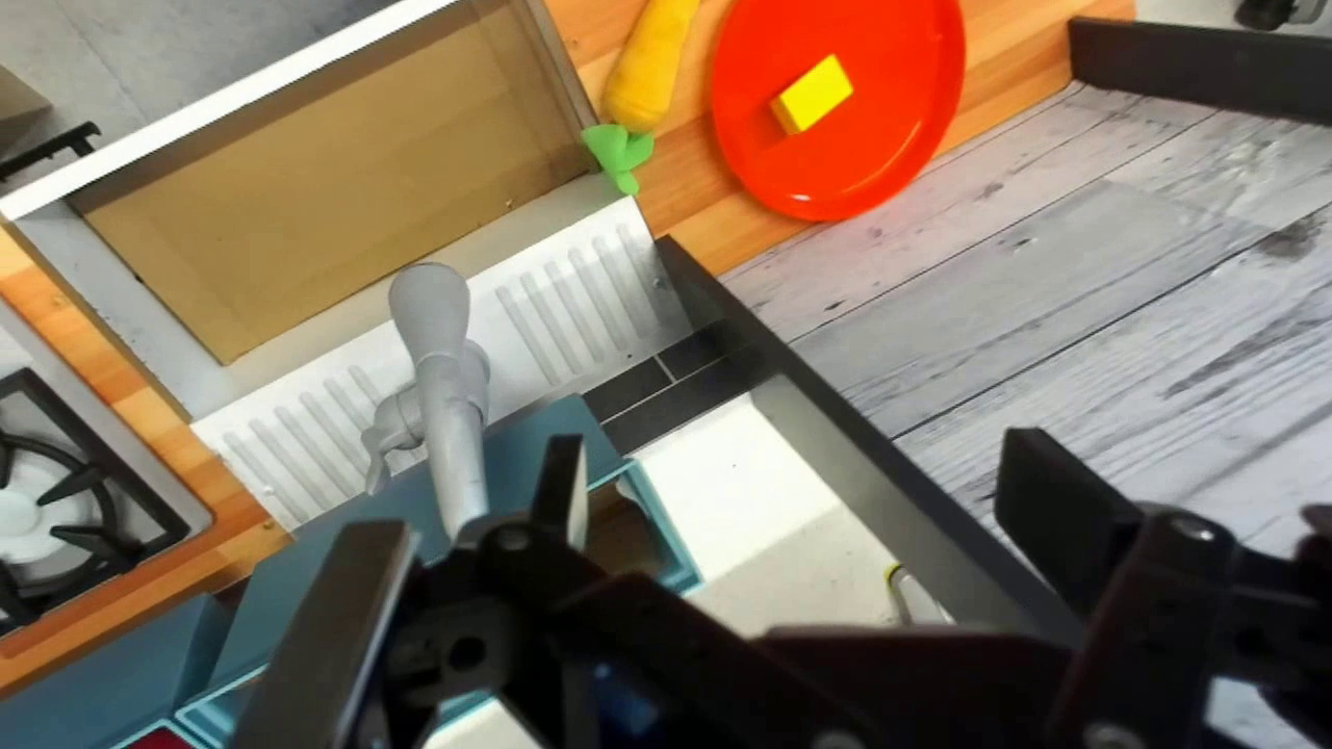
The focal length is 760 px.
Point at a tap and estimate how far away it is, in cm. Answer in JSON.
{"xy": [446, 402], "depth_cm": 31.1}
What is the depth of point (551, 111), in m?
0.56
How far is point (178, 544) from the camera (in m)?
0.50
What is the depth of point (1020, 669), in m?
0.09
